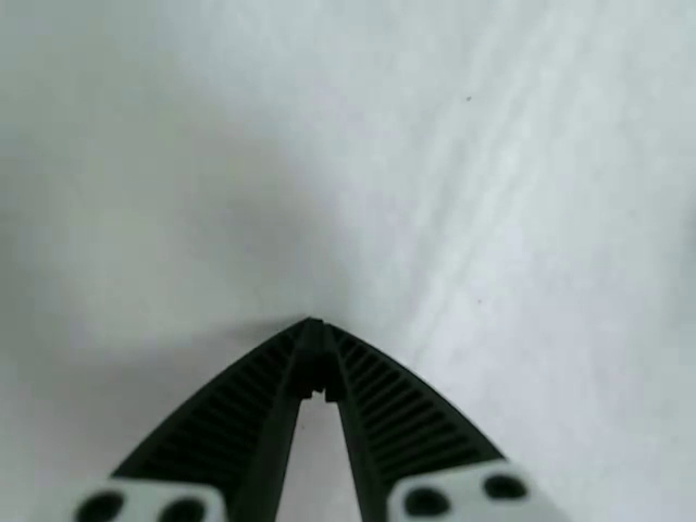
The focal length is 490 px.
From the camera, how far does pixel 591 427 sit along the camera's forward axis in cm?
12.7

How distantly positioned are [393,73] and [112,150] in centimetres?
6.7

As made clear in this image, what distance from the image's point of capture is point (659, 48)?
3.96 inches

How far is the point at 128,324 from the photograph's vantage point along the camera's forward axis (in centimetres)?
12.9

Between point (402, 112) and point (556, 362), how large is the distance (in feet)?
0.236

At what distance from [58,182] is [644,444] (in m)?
0.161

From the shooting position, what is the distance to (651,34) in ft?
0.328

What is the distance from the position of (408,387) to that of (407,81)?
0.212ft

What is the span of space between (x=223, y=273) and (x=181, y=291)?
0.012 m

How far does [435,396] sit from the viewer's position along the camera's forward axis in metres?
0.096

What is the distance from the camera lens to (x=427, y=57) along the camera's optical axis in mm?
104

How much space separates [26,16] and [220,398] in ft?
0.308

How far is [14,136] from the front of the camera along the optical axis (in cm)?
11.6

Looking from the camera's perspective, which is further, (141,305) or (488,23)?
(141,305)

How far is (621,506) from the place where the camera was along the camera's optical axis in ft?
0.439

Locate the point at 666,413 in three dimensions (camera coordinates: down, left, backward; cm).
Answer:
(3.9, -8.1, -12.5)

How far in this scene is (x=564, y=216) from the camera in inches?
4.42

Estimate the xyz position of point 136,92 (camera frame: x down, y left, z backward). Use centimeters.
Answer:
(-3.8, 4.8, -11.1)

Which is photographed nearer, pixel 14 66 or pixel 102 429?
pixel 14 66

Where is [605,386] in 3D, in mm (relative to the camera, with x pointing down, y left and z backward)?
(31, -65, -124)

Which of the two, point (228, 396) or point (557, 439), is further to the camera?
point (557, 439)
